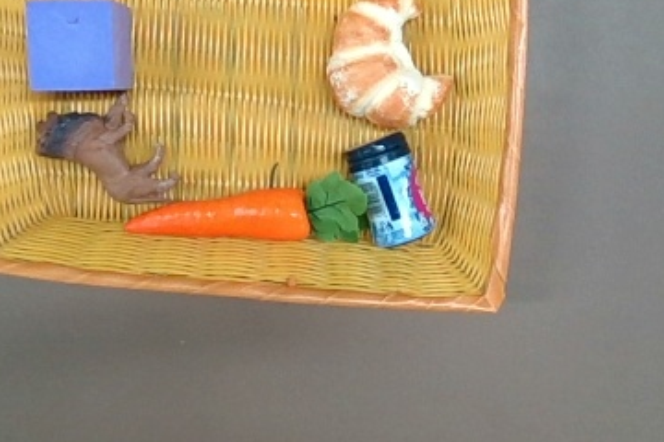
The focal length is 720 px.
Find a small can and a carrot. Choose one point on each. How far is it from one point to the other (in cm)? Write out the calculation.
Small can: at (382, 170), depth ≈ 52.0 cm
Carrot: at (272, 212), depth ≈ 54.0 cm
Difference across the image ≈ 8.7 cm
Depth difference = 54.0 − 52.0 = 2.0 cm
Distance = √(difference across the image² + depth difference²) = √(8.7² + 2.0²) = 8.9 cm
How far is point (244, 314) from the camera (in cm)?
58.4
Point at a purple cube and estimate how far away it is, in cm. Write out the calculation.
Pixel: (80, 37)
Edge pixels: (28, 45), (130, 45)
Size in pixels = 130 − 28 = 102 px
Real size ≈ 6.8 cm
Distance = focal length × real size / size in pixels = 720 × 6.8 / 102 = 48.0 cm
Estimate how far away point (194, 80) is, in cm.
55.6
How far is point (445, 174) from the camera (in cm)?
55.7
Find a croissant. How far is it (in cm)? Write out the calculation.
Pixel: (375, 78)
Edge pixels: (354, 6), (411, 124)
Size in pixels = √((411 − 354)² + (124 − 6)²) = 131 px
Real size ≈ 9.4 cm
Distance = focal length × real size / size in pixels = 720 × 9.4 / 131 = 51.7 cm
